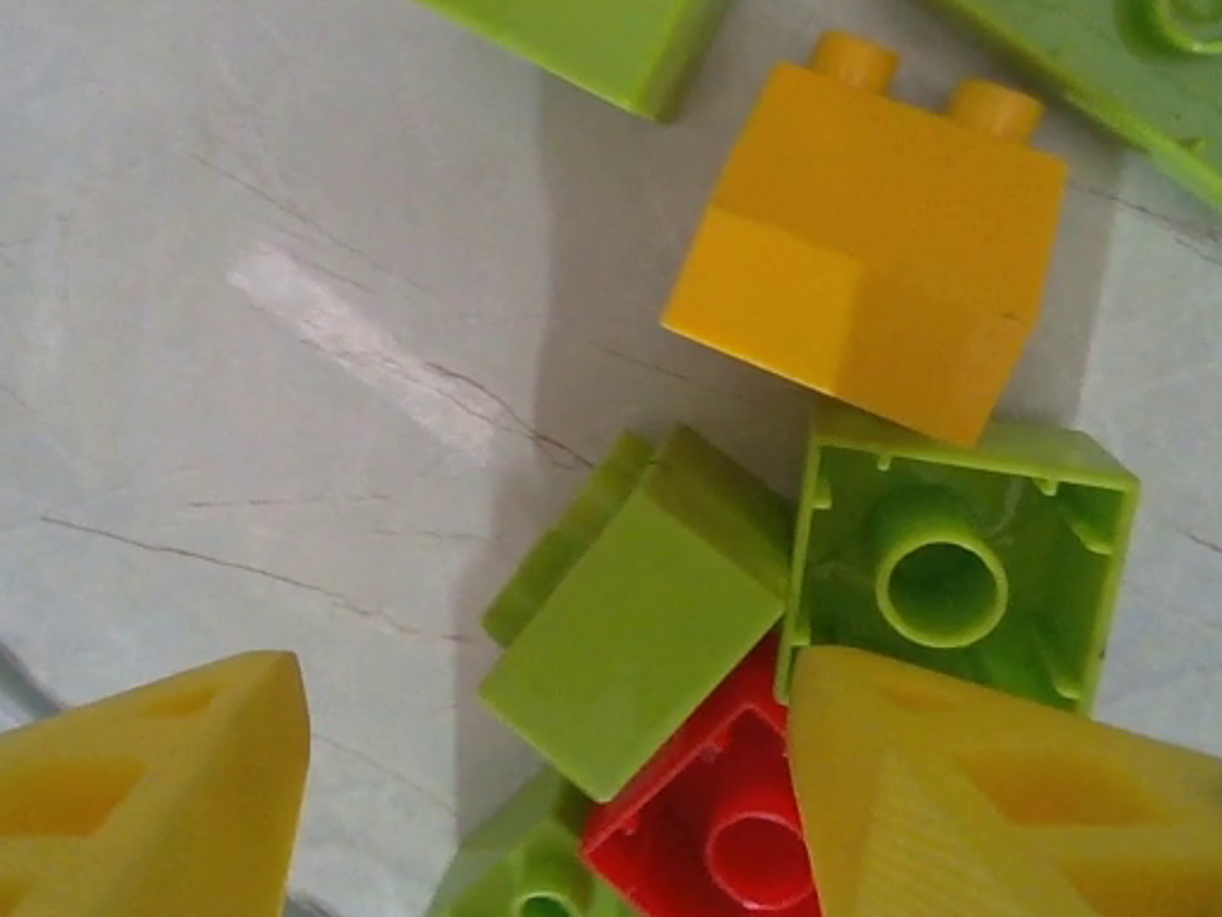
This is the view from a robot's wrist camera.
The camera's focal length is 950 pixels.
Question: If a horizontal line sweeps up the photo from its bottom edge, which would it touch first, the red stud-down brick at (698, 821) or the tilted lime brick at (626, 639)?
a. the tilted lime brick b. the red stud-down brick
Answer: b. the red stud-down brick

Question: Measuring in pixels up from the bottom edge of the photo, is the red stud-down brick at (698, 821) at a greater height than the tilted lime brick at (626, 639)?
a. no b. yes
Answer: a. no

